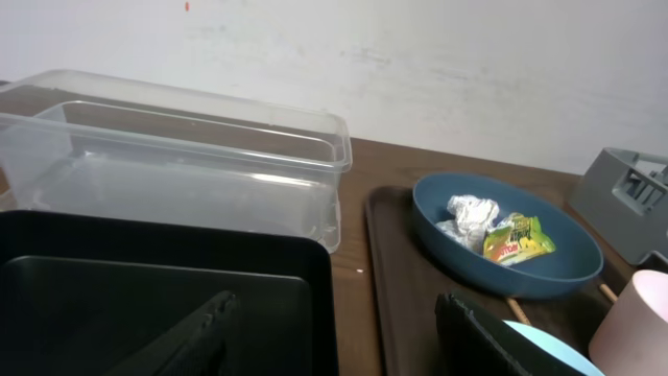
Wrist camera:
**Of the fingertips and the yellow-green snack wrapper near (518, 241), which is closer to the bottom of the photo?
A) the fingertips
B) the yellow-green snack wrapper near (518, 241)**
A)

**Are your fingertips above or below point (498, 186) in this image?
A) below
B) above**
A)

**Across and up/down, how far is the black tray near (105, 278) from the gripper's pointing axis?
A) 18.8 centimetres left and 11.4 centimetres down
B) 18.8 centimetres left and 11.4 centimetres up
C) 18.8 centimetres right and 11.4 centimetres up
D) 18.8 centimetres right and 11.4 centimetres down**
A)

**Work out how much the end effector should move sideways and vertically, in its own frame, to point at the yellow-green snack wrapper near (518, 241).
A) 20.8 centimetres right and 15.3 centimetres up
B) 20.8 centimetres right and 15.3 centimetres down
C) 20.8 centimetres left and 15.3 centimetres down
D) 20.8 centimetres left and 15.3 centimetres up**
B)

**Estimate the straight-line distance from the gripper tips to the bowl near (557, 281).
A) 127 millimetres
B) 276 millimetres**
B)

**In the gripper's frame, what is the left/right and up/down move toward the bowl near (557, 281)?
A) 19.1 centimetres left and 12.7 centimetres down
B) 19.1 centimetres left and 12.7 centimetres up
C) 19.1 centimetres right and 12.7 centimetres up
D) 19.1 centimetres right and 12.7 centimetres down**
D)

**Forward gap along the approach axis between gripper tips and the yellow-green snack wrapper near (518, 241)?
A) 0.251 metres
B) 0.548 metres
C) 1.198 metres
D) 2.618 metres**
A)

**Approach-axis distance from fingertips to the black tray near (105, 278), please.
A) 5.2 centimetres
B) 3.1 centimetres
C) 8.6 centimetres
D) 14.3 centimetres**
D)

